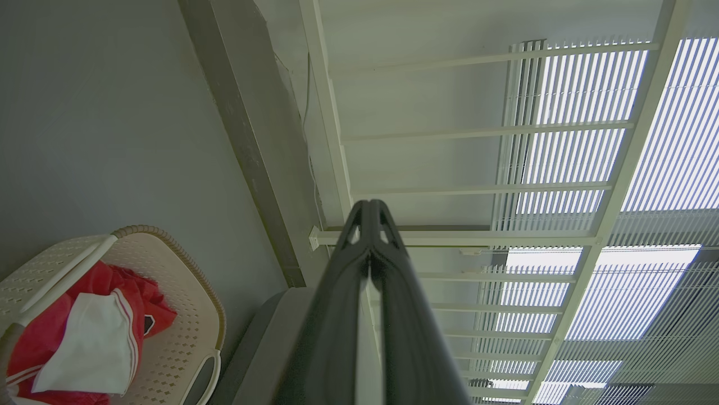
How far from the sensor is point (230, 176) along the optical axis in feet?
2.358

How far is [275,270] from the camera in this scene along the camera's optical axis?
92.4 centimetres

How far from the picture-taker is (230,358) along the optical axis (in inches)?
26.38

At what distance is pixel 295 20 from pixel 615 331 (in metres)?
1.876

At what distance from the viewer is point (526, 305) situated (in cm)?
112.5

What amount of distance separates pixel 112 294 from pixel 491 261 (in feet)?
3.673

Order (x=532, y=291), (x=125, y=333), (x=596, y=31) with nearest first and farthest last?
(x=125, y=333), (x=596, y=31), (x=532, y=291)

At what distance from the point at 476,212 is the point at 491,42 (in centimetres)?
58.9

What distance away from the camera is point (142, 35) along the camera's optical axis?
1.595 ft

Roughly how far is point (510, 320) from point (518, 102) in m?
0.918

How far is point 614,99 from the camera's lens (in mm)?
764

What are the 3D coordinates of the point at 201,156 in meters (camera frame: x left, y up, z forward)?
(0.357, 0.082, 0.625)

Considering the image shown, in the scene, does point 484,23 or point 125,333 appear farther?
point 484,23

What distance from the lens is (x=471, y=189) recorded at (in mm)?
850

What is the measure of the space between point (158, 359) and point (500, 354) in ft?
4.569

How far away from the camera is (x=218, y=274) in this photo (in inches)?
26.14

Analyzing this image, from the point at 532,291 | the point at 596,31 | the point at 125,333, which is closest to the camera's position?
the point at 125,333

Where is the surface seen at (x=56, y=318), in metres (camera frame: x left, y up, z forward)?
(0.359, -0.150, 0.304)

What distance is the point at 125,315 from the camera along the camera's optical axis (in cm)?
37.6

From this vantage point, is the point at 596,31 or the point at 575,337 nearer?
the point at 596,31

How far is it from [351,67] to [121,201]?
580 millimetres

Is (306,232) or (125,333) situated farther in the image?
(306,232)

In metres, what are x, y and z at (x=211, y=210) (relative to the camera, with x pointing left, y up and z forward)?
(0.348, -0.043, 0.650)
